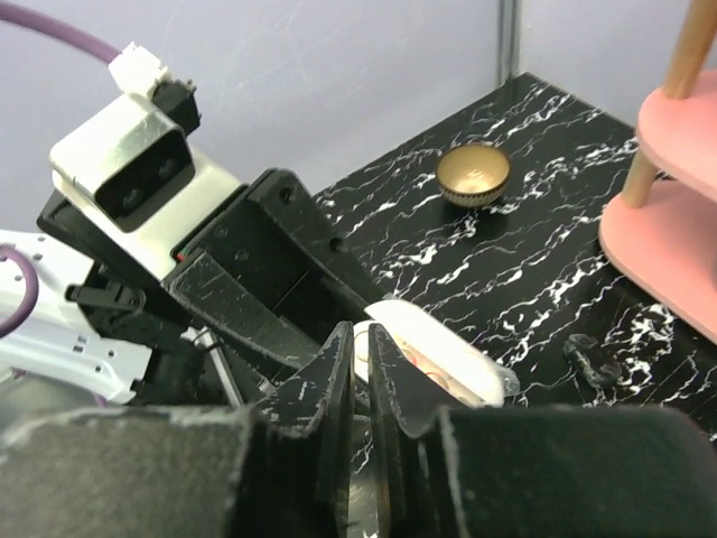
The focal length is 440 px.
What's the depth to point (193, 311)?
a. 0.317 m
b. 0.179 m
b
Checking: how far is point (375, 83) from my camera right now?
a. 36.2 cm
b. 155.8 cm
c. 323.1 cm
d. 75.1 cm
d
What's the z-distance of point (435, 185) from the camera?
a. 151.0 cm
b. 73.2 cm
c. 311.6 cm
b
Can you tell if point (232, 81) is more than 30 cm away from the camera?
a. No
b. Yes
b
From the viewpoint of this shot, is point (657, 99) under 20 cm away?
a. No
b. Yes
a
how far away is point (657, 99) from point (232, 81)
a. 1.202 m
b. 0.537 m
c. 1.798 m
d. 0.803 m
b
